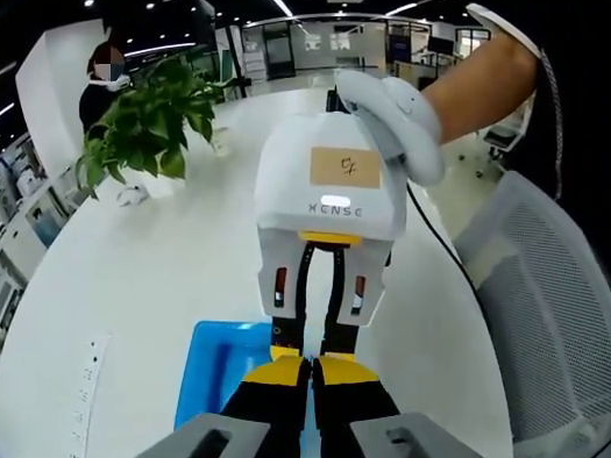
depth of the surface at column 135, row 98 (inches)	16
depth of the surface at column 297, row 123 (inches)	4
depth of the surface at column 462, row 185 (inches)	69
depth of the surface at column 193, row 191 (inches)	23
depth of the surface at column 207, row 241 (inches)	17
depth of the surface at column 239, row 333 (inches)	10
